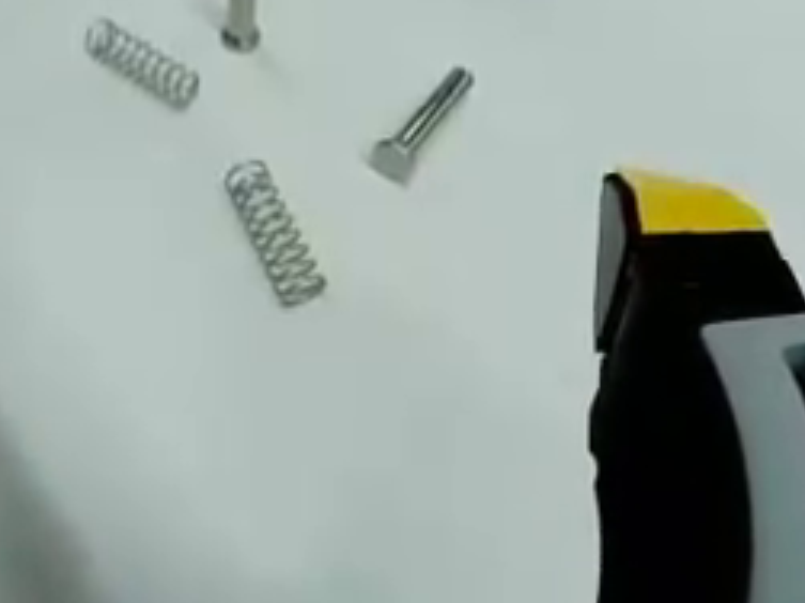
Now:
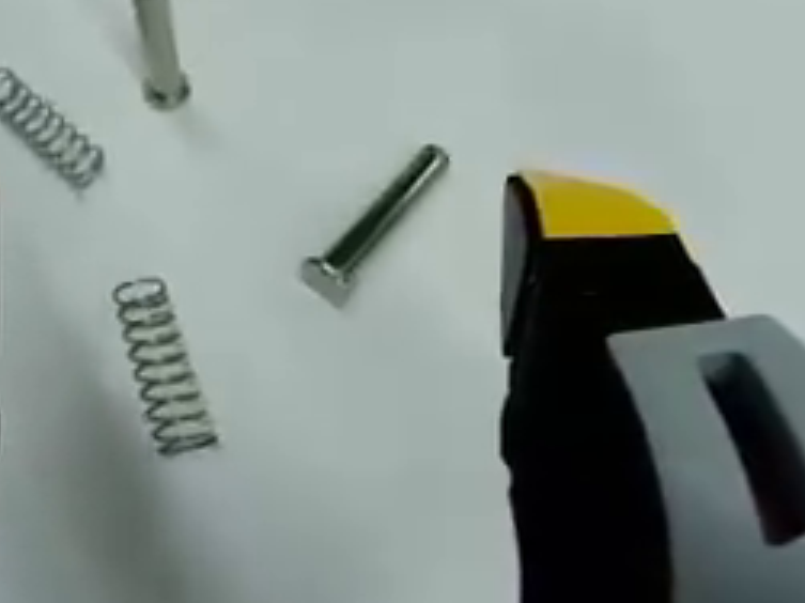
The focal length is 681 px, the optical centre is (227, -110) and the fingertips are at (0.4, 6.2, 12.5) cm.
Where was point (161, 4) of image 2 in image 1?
out of view
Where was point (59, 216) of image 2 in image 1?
[164, 129]
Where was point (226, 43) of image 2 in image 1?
[284, 4]
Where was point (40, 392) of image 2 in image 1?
[156, 272]
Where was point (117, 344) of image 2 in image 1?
[229, 221]
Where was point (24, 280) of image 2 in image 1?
[135, 181]
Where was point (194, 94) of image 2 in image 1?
[262, 40]
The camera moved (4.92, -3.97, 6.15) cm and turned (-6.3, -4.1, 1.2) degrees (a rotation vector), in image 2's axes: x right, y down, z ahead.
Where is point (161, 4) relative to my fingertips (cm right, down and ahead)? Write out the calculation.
In image 1: out of view, so can't triangulate
Depth ≈ 20.2 cm
Right of the camera = (x − centre x) × depth ÷ focal length = (161 − 227) × 20.2 ÷ 681 = -2.0 cm
Down from the camera = (y − centre y) × depth ÷ focal length = (4 − (-110)) × 20.2 ÷ 681 = 3.4 cm
Offset = (right, down, depth) − fingertips = (-2.0, 3.4, 20.2) − (0.4, 6.2, 12.5) = (-2.4, -2.8, 7.7) cm
Would closing now pinch that exact spot? no
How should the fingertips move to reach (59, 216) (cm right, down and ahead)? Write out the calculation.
In image 1: (164, 129)
Lens distortion: too large to triangulate
Depth ≈ 19.2 cm
Right of the camera ≈ -5.3 cm
Down from the camera ≈ 10.3 cm
Offset = (right, down, depth) − fingertips = (-5.3, 10.3, 19.2) − (0.4, 6.2, 12.5) = (-5.7, 4.1, 6.7) cm
Would closing now pinch that exact spot? no
